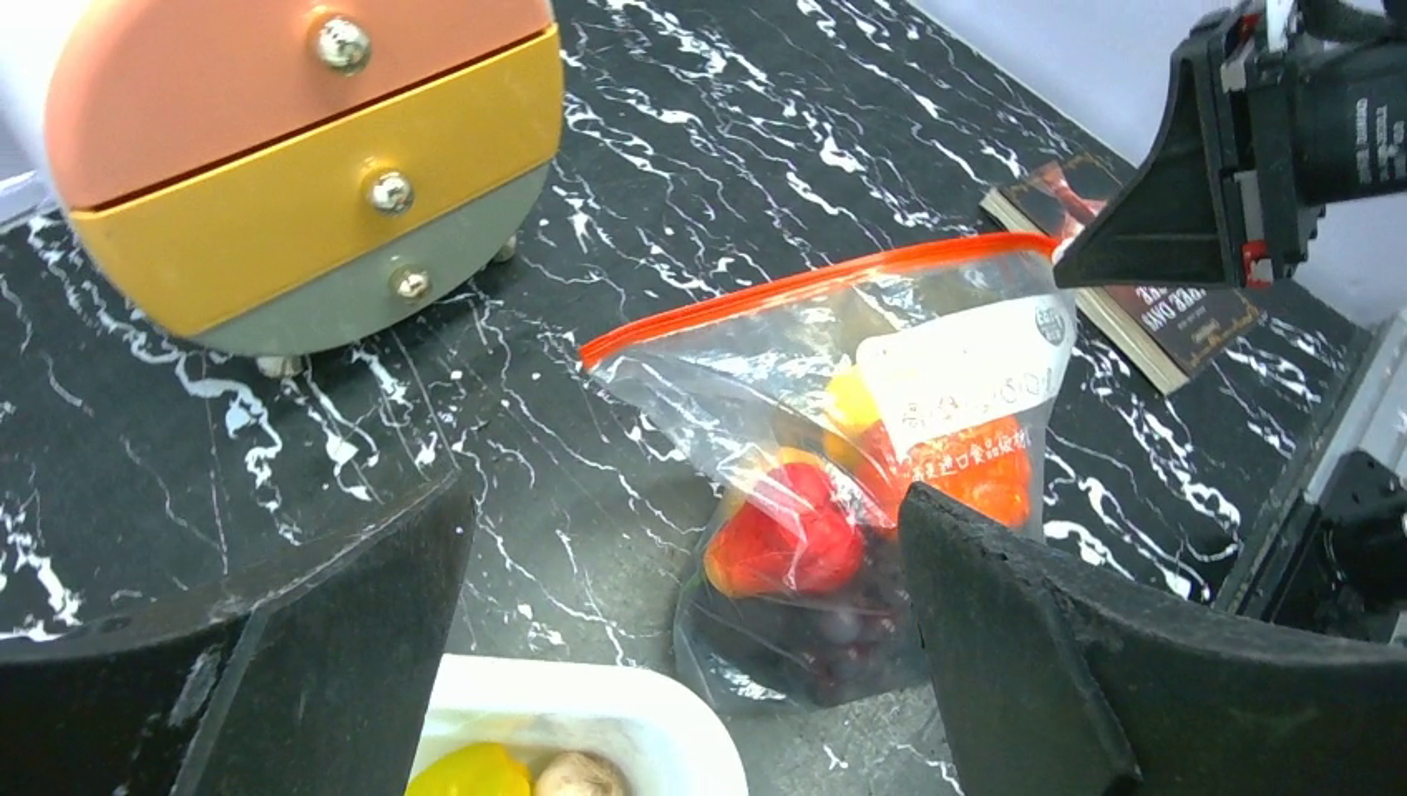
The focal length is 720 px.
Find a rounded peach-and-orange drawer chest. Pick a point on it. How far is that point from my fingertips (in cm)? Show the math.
Where the fingertips would meet: pixel (681, 495), depth ≈ 14.9 cm
Rounded peach-and-orange drawer chest: pixel (249, 100), depth ≈ 26.9 cm
Forward = object depth - fingertip depth = 26.9 - 14.9 = 12.0 cm
Right of the fingertips ≈ -16.5 cm
Down from the fingertips ≈ -13.4 cm
Straight-line distance = √(forward² + right² + down²) = √(12.0² + (-16.5)² + (-13.4)²) = 24.4 cm
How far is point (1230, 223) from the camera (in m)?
0.275
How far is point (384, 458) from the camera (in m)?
0.413
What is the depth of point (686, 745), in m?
0.240
